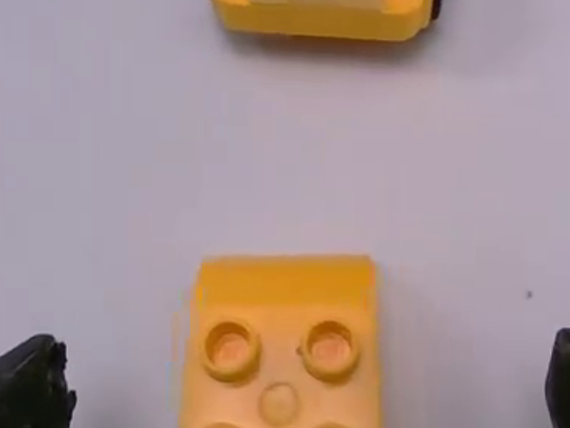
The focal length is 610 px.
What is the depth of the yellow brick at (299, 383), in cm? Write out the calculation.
Actual span: about 3.1 cm
Endpoints: (183, 383), (379, 383)
Span in pixels = 379 - 183 = 196 px
Distance from the camera = focal length * actual span / span in pixels = 610 * 3.1 / 196 = 9.6 cm
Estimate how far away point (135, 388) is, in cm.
11.7
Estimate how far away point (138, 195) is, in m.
0.142
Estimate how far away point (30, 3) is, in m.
0.183
